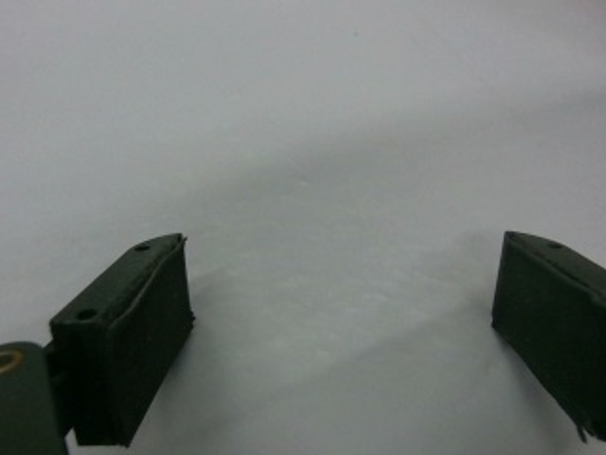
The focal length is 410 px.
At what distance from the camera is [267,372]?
9.6 cm

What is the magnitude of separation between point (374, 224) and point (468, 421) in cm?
5.4

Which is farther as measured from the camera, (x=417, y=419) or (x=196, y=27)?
(x=196, y=27)

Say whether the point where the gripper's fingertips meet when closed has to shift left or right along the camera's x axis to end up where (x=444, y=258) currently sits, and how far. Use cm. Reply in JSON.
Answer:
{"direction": "right", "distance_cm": 2.6}

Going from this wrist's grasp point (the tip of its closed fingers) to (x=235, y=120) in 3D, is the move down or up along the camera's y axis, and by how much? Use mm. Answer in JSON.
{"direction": "up", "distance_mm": 43}

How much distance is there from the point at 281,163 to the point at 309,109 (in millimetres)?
25

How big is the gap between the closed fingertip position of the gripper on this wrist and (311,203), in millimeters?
18

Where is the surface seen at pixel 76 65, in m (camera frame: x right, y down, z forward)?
(-0.081, -0.058, 0.149)

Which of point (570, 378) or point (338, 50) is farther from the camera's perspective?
point (338, 50)

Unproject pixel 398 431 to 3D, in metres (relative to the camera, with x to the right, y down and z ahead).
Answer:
(0.021, 0.045, 0.090)

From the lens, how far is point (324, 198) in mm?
120

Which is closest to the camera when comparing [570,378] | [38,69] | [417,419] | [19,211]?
[570,378]

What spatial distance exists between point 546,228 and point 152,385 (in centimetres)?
10.8

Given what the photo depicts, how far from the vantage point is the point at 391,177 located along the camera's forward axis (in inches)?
4.87

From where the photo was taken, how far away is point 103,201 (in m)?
0.120

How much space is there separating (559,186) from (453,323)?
0.188 ft

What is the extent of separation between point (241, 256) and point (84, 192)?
0.172ft

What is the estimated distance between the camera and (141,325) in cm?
6.9

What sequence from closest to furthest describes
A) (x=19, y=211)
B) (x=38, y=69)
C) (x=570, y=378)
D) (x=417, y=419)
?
(x=570, y=378)
(x=417, y=419)
(x=19, y=211)
(x=38, y=69)

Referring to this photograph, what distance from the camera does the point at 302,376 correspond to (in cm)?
9.6

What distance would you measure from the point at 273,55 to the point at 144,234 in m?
0.081

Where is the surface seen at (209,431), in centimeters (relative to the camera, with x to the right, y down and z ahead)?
(-2.1, 4.5, 9.0)

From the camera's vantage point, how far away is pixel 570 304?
66mm

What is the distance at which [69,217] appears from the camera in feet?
0.386

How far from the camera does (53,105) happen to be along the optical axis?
0.457 ft

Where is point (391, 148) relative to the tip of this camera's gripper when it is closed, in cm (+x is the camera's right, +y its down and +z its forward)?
(1.6, -3.2, 1.6)

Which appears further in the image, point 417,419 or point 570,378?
point 417,419
